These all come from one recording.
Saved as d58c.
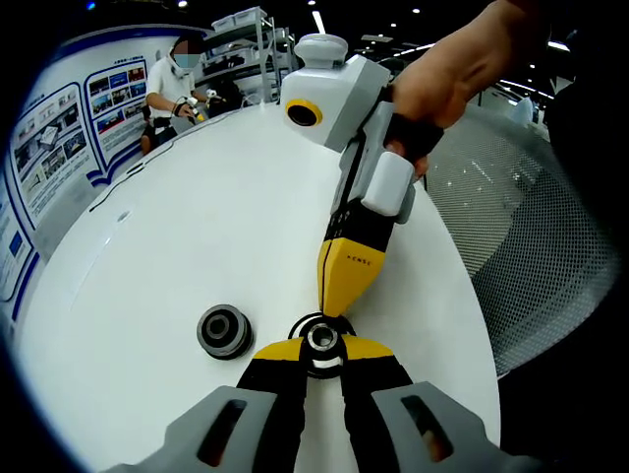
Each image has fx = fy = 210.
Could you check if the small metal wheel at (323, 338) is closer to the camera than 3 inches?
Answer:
No.
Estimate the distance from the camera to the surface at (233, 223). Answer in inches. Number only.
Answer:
9.8
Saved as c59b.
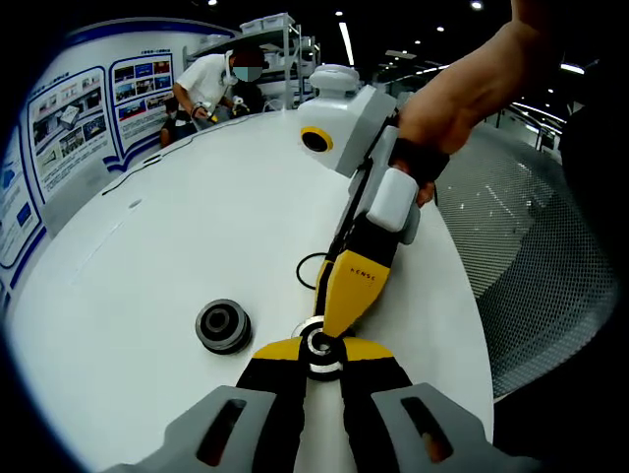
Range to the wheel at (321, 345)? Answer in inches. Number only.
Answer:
4.9
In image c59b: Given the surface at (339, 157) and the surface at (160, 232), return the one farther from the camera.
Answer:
surface at (160, 232)
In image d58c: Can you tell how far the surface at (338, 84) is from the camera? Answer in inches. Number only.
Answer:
3.9
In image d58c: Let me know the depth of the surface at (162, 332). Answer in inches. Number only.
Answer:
5.6
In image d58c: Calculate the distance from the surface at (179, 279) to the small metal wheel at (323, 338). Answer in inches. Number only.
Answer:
6.6
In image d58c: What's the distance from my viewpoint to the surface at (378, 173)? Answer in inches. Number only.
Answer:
3.9
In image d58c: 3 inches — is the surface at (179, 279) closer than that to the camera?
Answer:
No.
